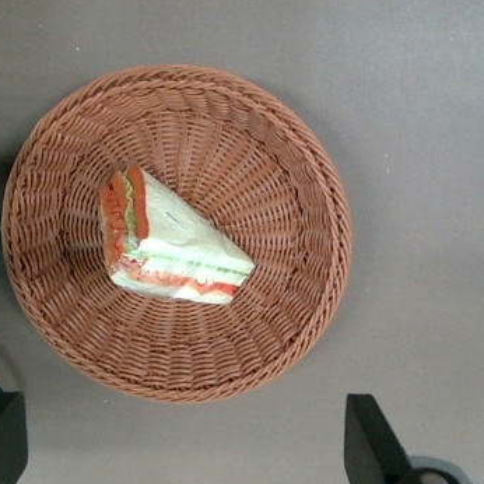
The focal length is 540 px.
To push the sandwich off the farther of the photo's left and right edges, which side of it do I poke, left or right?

left

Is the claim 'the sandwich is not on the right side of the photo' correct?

yes

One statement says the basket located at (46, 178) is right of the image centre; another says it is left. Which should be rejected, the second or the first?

the first

